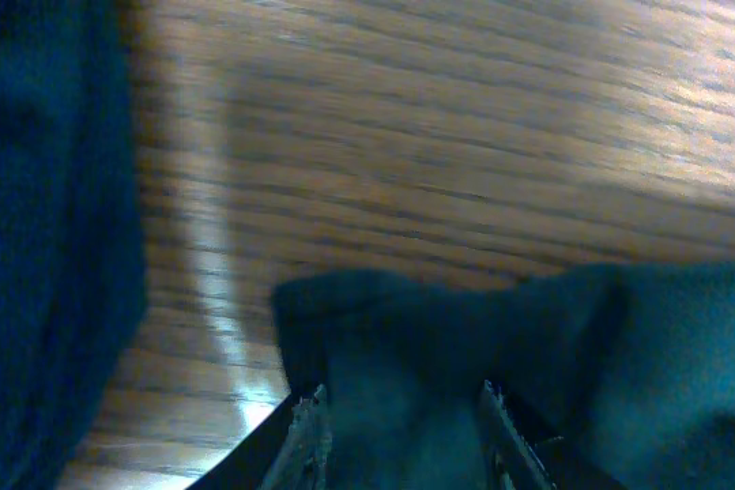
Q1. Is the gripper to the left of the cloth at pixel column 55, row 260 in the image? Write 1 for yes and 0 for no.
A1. 0

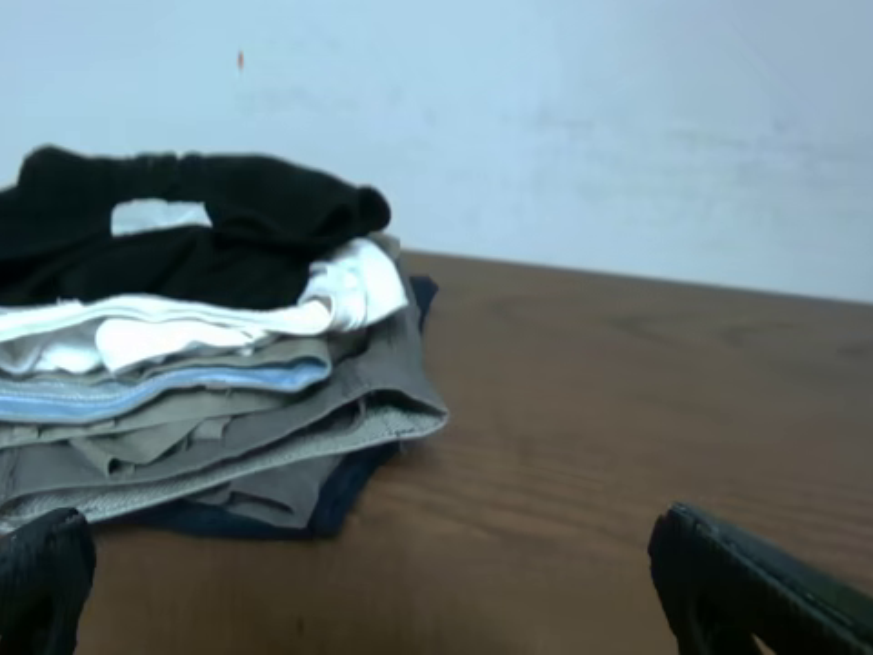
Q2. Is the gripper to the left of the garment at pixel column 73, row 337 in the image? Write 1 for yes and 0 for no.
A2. 0

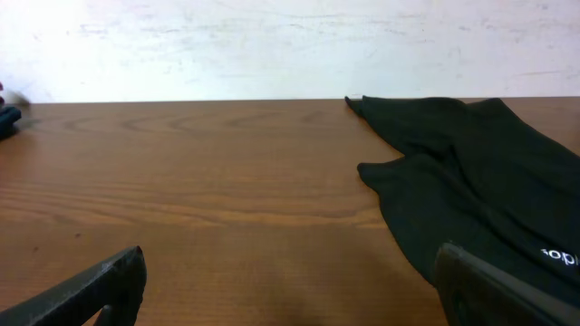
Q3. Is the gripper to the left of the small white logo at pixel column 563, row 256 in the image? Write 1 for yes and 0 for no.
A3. 1

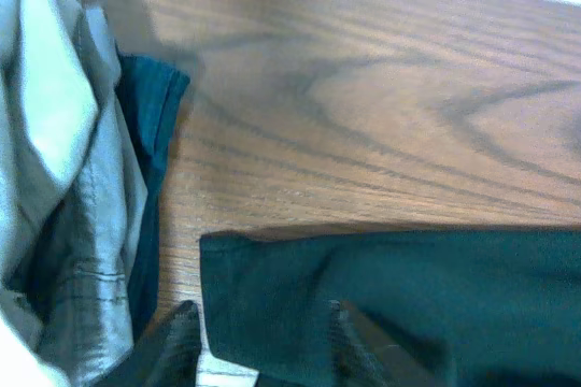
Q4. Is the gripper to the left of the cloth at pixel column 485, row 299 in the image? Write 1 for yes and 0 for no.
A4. 1

